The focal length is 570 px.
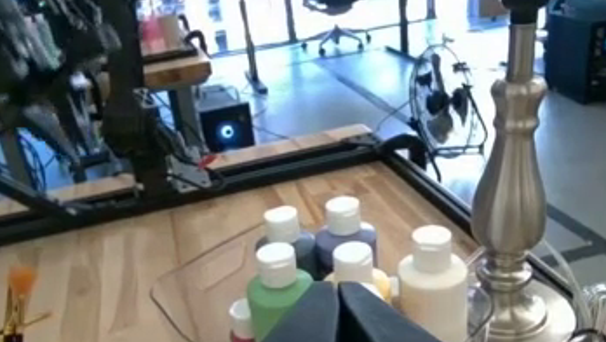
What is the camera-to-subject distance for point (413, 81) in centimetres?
266.4

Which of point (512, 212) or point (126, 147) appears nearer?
point (512, 212)

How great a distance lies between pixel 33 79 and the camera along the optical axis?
56.2cm

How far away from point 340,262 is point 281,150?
2.094 ft

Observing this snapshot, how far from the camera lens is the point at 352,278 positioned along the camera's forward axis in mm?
377

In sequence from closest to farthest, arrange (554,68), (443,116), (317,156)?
(317,156), (443,116), (554,68)

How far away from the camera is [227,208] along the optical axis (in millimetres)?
845

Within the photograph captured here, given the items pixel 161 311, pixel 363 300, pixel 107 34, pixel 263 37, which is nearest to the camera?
pixel 363 300

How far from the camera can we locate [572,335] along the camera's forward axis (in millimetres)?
470

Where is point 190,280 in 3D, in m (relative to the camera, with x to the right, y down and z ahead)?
(-0.136, 0.132, 0.680)

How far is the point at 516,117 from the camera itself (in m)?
0.435

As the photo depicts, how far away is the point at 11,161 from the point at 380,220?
1417mm

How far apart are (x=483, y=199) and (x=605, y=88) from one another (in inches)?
129.89

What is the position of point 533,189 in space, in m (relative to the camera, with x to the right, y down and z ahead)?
(0.181, 0.015, 0.449)

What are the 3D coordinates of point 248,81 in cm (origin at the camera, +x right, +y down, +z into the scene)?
(-40.8, -65.8, 427.2)

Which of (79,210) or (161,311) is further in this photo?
(79,210)

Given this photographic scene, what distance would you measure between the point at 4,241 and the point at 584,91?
3.274 m

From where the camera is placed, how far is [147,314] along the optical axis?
62.4 cm

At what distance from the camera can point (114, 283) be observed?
690 mm

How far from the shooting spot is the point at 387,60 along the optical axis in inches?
176.46

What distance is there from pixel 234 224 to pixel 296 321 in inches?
28.56

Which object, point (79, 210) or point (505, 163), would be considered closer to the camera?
point (505, 163)

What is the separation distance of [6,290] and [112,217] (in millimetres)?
189
